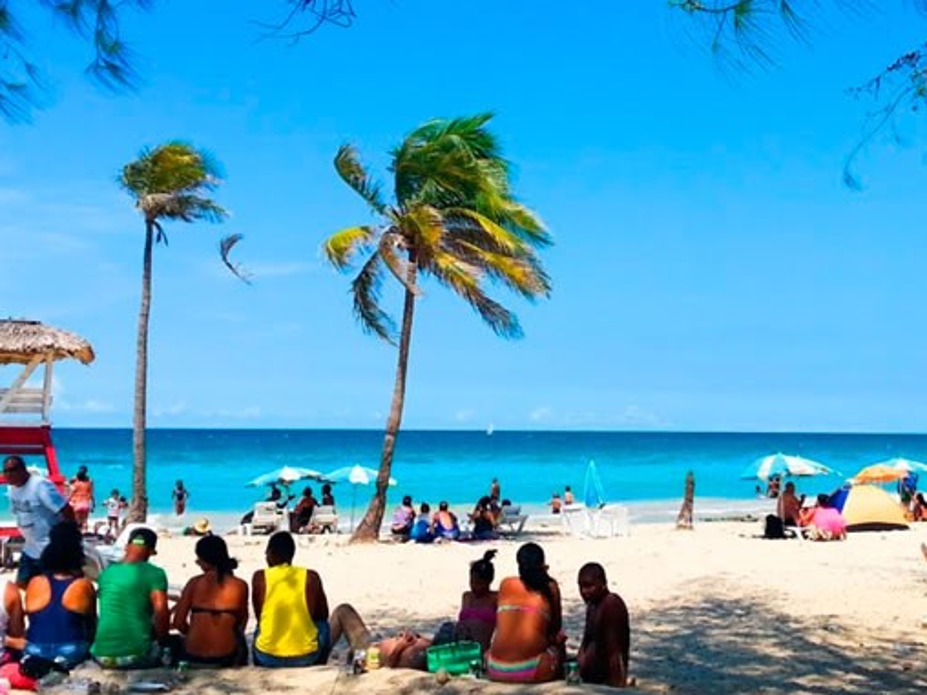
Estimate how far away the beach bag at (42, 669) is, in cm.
579.7
